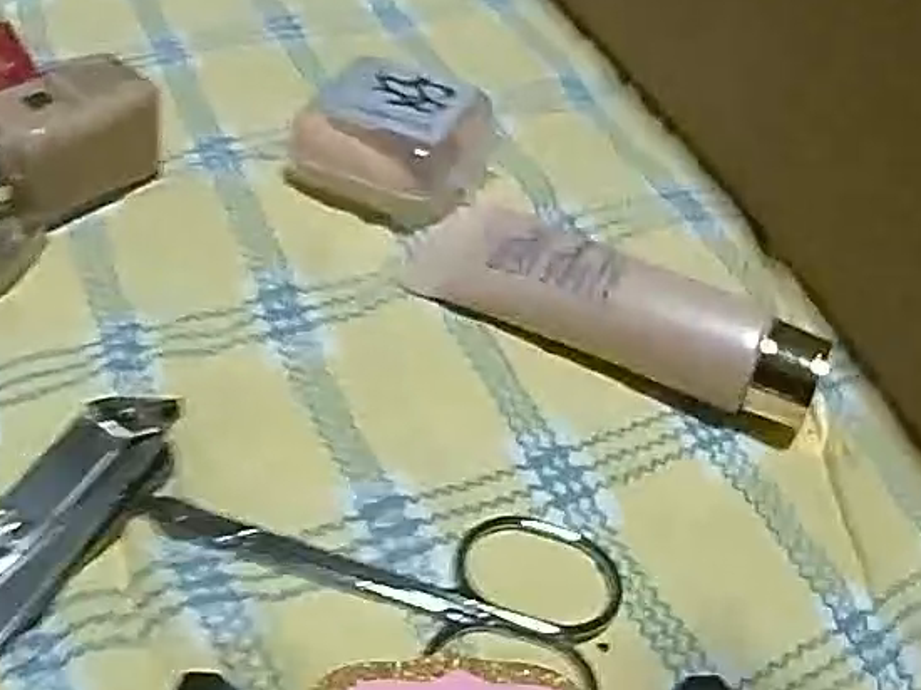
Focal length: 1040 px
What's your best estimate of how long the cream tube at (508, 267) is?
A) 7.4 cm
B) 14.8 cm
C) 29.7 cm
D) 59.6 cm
A
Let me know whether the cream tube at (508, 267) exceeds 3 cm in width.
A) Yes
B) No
B
